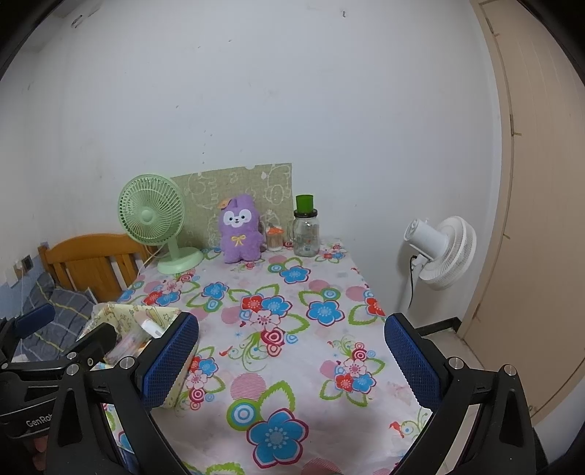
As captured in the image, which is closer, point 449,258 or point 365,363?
point 365,363

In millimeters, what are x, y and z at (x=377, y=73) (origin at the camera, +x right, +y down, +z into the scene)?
(316, -642, 584)

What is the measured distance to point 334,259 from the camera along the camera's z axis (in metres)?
0.685

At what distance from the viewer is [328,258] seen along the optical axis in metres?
0.688

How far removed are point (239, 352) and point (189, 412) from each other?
0.151m

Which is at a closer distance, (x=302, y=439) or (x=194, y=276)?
(x=302, y=439)

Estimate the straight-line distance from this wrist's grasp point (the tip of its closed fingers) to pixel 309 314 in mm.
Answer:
356

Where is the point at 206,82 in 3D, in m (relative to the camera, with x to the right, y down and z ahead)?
(-0.288, -0.574, 0.573)

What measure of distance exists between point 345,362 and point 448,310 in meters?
1.164

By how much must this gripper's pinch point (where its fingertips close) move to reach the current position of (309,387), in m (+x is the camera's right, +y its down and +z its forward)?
(0.028, 0.178, 0.175)

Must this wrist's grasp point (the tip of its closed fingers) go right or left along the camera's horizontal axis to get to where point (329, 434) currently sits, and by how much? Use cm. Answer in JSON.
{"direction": "right", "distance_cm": 5.2}

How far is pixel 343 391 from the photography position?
29.1 centimetres

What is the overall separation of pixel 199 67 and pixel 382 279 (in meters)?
1.135

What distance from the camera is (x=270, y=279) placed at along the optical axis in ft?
1.983

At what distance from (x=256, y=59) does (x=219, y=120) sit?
0.259 m

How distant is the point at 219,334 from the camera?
42.0 centimetres

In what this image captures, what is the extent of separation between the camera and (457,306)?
3.580 feet

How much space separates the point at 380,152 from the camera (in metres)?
0.719

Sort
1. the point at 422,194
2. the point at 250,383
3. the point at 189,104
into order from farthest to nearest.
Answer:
the point at 422,194 > the point at 189,104 > the point at 250,383

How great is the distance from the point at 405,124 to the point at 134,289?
110.3cm

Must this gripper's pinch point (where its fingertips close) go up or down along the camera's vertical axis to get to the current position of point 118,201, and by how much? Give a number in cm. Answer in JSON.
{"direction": "up", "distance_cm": 17.8}

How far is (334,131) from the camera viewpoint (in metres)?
0.684

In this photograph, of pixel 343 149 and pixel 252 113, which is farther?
pixel 343 149

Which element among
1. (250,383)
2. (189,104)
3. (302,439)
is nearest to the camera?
(302,439)

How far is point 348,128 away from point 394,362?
2.329ft

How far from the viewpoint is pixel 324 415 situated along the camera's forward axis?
25.6 cm

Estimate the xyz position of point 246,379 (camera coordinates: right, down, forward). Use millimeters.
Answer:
(-73, 213, 322)
